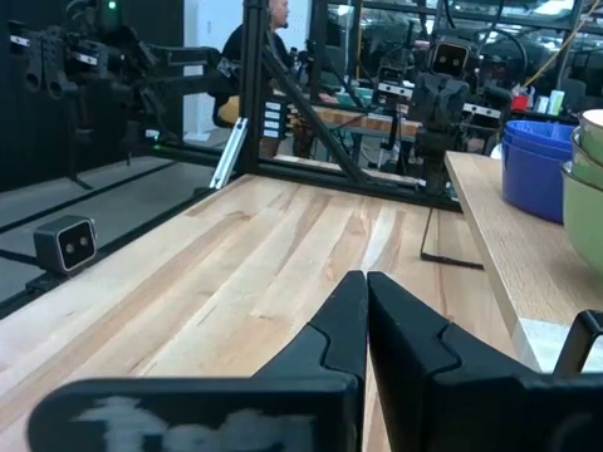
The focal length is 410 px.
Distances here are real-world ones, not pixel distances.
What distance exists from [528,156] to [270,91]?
573mm

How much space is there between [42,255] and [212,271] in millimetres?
161

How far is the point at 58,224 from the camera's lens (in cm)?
41.5

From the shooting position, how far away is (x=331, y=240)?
56.6 centimetres

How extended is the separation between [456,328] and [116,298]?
392mm

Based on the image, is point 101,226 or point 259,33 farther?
point 101,226

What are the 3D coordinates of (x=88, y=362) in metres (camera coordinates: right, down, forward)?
(-0.161, 0.104, 0.324)

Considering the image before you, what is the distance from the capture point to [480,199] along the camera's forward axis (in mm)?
322

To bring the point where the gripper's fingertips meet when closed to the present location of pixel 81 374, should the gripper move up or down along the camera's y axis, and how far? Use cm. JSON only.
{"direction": "down", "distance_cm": 9.1}

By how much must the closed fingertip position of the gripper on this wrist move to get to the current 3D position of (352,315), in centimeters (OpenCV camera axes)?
(-1.0, -0.1, -3.0)

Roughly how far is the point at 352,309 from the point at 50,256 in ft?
1.355

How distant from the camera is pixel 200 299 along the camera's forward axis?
0.412m

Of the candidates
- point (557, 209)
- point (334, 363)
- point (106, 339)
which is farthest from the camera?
point (106, 339)

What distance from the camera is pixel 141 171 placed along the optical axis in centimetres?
322.2

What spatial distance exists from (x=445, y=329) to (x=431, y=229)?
596 mm

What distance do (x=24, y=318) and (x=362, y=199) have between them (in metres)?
0.523

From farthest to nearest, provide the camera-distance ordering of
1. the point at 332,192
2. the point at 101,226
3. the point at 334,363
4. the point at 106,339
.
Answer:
the point at 101,226 → the point at 332,192 → the point at 106,339 → the point at 334,363

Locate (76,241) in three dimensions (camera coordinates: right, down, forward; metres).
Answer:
(-0.222, 0.016, 0.423)

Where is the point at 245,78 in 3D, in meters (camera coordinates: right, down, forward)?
(-0.099, -0.265, 0.743)

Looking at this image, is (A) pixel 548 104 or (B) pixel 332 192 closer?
(B) pixel 332 192

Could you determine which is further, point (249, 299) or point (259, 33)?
point (259, 33)

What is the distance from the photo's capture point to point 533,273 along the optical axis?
0.206 metres

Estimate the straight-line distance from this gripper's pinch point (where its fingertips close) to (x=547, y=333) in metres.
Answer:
0.093

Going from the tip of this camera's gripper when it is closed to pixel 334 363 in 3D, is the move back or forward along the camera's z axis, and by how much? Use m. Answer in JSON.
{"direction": "back", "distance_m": 0.047}

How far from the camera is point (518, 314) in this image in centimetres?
16.7

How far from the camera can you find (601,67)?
3.412 meters

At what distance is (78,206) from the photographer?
2511 mm
